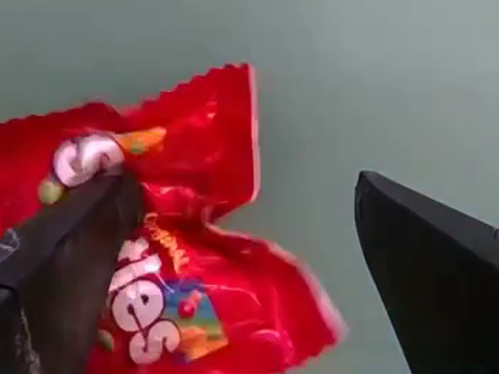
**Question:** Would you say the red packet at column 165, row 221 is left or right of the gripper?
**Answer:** left

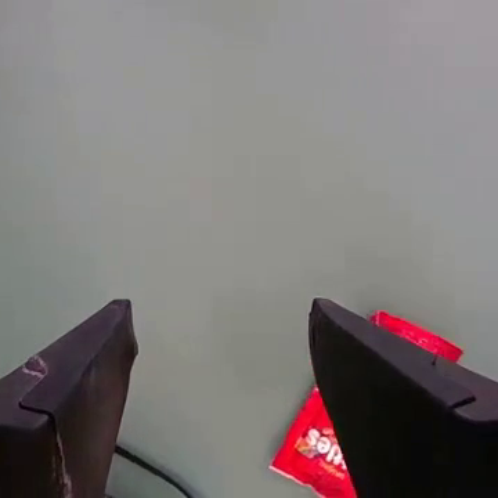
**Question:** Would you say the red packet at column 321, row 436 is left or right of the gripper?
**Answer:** right

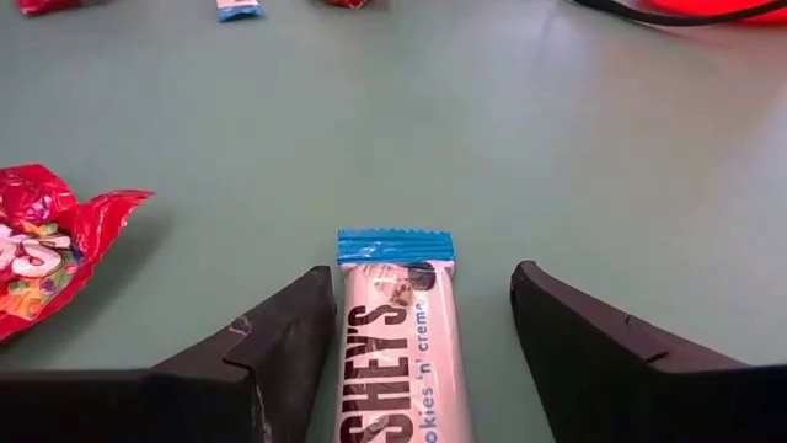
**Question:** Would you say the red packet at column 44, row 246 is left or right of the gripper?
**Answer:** left

